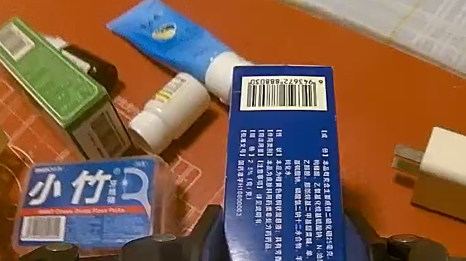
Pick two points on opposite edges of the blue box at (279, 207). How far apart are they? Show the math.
True size ≈ 3.3 cm
Endpoints: (224, 207), (342, 207)
Size in the image = 342 − 224 = 118 px
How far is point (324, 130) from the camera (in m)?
0.149
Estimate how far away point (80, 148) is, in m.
0.237
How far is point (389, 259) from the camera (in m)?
0.098
